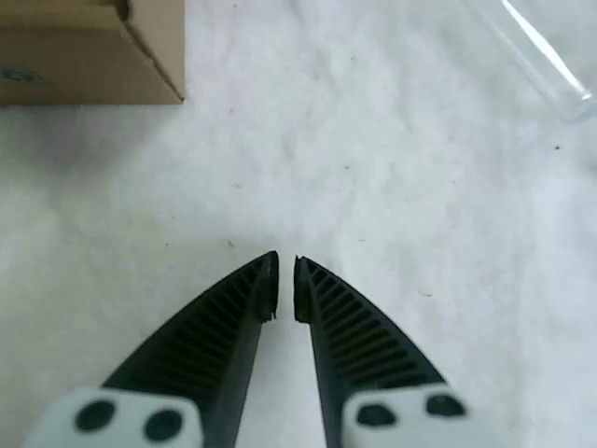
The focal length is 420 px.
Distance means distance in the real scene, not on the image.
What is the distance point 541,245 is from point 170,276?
13.4 centimetres

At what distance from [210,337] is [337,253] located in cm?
6.4

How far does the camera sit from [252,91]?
153mm

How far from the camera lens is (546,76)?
0.159 m

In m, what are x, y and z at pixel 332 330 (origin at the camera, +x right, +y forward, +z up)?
(0.006, 0.101, -0.026)

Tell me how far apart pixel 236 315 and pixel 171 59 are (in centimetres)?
8.3

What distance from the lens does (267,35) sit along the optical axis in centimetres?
15.3

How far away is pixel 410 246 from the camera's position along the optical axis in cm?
15.2

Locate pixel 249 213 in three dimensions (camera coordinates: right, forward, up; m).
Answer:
(-0.020, 0.151, 0.004)

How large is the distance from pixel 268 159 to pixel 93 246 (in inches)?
2.71

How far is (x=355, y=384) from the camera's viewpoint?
86mm

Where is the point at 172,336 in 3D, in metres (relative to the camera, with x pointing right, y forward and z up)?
(-0.031, 0.097, -0.026)

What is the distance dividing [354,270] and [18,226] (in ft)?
0.394

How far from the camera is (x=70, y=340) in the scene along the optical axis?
0.480 feet

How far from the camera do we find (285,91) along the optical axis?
153 millimetres

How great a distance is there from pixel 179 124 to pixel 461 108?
0.104 meters

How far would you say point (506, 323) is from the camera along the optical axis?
15.1 centimetres

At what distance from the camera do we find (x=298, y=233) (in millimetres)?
151
